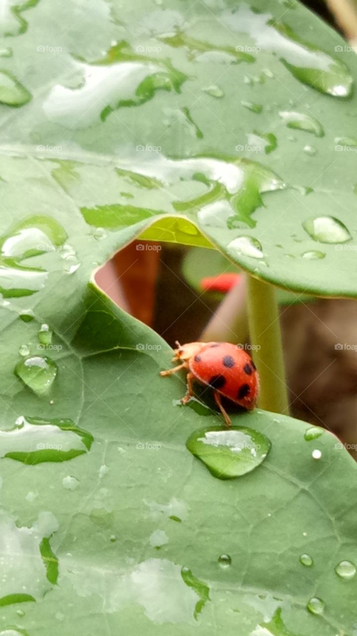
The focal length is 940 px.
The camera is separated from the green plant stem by 9 cm.
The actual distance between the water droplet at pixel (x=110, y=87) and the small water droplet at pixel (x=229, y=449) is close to 3 cm.
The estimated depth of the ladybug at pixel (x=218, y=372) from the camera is 7 cm.
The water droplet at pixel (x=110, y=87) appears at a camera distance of 8 cm.
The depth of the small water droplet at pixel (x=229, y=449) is 7 cm.
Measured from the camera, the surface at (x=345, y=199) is 8 cm away.
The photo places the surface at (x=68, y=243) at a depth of 7 cm.
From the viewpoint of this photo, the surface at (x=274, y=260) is 7 cm away.
